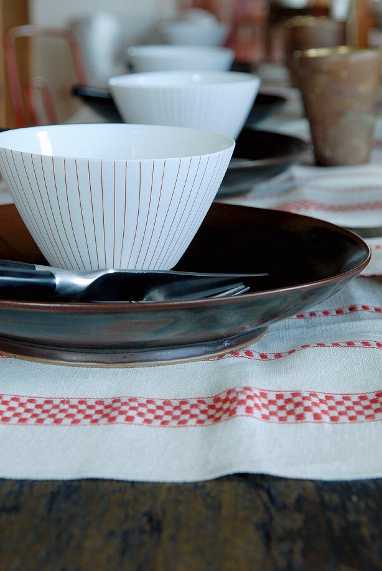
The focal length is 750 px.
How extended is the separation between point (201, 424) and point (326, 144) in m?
0.64

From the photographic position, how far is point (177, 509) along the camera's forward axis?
0.27 metres

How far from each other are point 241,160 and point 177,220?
1.40ft

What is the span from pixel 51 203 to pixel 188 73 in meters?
0.50

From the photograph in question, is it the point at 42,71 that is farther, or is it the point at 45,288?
the point at 42,71

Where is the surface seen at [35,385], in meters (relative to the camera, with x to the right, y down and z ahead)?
(-0.07, 0.05, 0.36)

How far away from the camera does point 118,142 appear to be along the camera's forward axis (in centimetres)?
50

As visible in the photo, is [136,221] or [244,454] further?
[136,221]

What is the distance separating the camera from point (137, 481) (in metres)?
0.29

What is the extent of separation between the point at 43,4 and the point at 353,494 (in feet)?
12.2

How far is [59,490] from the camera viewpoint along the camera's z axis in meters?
0.28

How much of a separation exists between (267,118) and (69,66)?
2899mm

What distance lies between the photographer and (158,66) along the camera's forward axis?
112 cm

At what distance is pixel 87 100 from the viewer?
95 centimetres

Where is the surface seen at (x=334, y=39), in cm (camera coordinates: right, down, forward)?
(30, -51, 156)

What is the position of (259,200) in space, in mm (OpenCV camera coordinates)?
(70, -86, 763)

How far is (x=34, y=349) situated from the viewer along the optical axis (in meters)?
0.37

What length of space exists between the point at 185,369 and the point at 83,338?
6 cm

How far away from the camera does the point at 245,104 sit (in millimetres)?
736

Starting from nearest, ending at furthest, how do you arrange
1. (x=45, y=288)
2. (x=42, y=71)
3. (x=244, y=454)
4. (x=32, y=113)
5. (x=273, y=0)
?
(x=244, y=454) → (x=45, y=288) → (x=32, y=113) → (x=273, y=0) → (x=42, y=71)

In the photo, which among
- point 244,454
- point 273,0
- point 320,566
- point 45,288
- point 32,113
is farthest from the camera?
point 273,0

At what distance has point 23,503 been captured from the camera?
0.28 m
